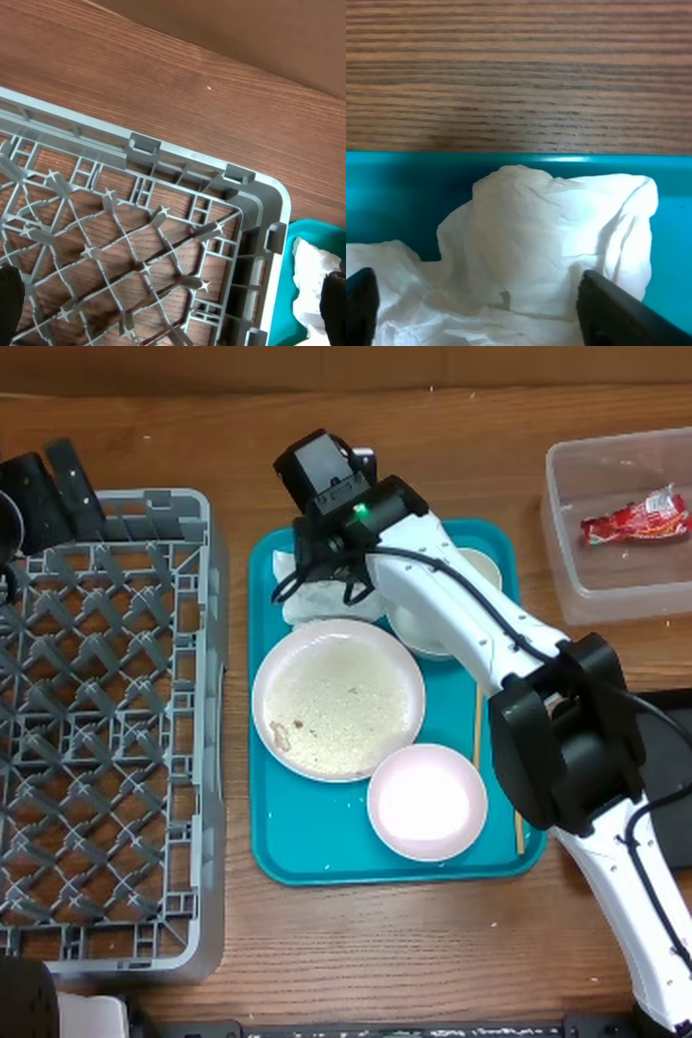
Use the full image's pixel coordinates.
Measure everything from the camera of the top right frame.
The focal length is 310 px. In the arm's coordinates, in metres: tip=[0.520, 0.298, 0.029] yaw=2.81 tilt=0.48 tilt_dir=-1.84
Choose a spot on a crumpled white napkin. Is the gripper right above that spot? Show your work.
Crumpled white napkin: pixel (537, 250)
Going straight down, the gripper lands at: (476, 282)
Offset right in the image ~ 0.019 m
Offset up in the image ~ 0.011 m
Image right, in the arm's axes = (cos(yaw), sin(yaw)) = (cos(2.81), sin(2.81)) = (-0.946, 0.326)
Image up, in the arm's axes = (-sin(yaw), cos(yaw)) = (-0.326, -0.946)
Move = offset right * image right + offset up * image up = 0.019 * (-0.946, 0.326) + 0.011 * (-0.326, -0.946) = (-0.022, -0.004) m
Target = tip + move = (0.520, 0.298) + (-0.022, -0.004) = (0.498, 0.294) m
Distance to move = sqrt((-0.022)**2 + (-0.004)**2) = 0.022 m
Lined up (within 0.02 m)? 0.022 >= 0.02, so no
